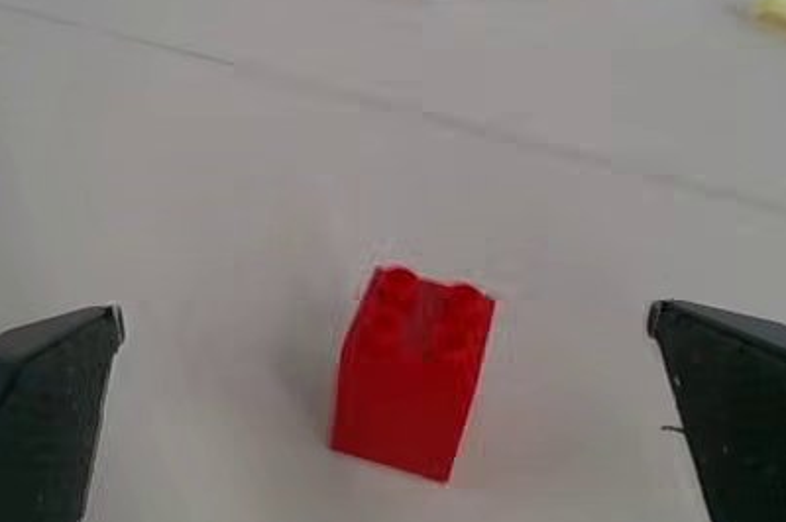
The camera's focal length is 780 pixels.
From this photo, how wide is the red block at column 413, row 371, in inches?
The width across the red block at column 413, row 371 works out to 1.2 inches.
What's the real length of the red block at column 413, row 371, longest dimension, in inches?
Along its longest axis, the red block at column 413, row 371 measures 1.7 inches.
